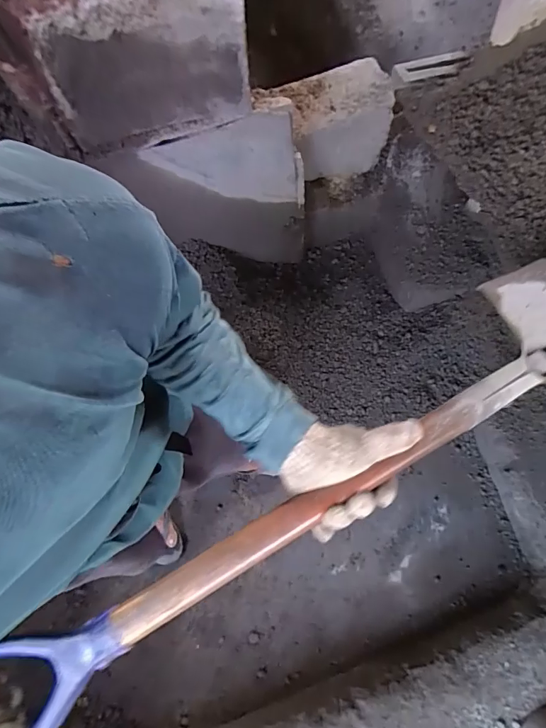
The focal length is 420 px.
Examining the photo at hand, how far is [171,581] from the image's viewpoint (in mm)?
410

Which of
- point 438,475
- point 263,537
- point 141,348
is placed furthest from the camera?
point 438,475

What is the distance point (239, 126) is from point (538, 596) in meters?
1.392

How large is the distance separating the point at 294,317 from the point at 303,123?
1.739 feet

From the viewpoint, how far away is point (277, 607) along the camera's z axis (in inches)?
45.92

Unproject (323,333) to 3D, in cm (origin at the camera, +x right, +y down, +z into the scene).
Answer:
(16.6, -10.2, 135.0)

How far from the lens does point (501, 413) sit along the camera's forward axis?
1.220m

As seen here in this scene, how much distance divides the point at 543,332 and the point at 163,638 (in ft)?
3.868

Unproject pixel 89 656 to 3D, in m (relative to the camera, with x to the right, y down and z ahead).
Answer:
(-0.168, 0.268, 0.393)

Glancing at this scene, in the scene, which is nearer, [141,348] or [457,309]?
[141,348]

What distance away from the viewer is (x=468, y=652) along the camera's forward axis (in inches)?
39.07

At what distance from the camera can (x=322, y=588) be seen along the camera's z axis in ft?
3.873

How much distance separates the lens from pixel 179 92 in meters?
0.852

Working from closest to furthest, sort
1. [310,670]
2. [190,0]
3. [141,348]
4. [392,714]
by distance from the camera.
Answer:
[141,348]
[190,0]
[392,714]
[310,670]

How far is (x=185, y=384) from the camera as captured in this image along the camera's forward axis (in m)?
0.450

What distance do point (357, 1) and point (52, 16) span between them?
119.0cm

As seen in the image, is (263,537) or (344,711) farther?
(344,711)

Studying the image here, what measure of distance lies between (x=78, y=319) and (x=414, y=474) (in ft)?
4.103

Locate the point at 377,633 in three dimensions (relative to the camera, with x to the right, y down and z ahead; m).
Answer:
(0.287, 0.731, 1.126)

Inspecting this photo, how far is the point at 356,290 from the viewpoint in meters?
1.408

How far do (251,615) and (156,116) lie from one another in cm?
125.9

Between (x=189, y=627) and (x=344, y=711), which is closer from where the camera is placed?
(x=344, y=711)

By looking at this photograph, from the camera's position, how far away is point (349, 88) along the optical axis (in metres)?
1.136
